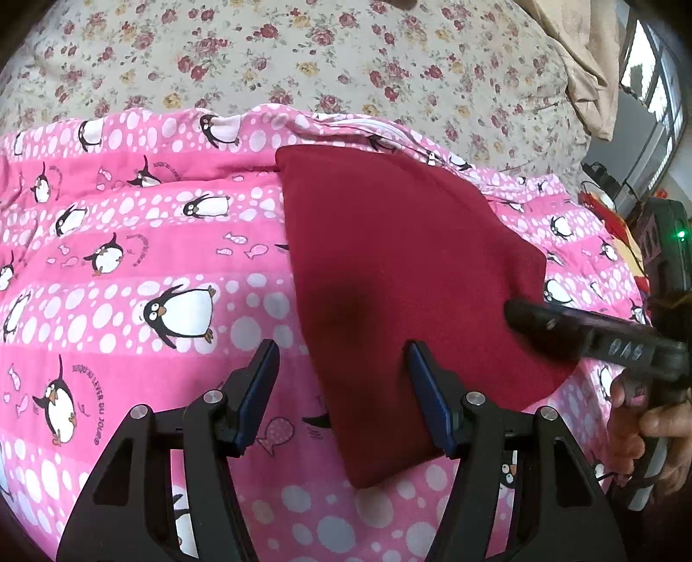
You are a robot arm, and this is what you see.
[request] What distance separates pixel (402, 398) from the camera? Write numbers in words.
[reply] ten centimetres
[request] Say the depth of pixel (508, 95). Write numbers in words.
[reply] thirty-six centimetres
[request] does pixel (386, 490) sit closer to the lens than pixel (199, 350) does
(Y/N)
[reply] Y
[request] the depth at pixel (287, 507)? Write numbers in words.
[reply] nine centimetres
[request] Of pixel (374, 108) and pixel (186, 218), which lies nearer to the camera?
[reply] pixel (186, 218)
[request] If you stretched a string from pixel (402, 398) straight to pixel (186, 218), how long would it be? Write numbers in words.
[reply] twenty-four centimetres
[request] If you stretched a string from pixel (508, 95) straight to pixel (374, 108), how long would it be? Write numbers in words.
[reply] thirty-four centimetres
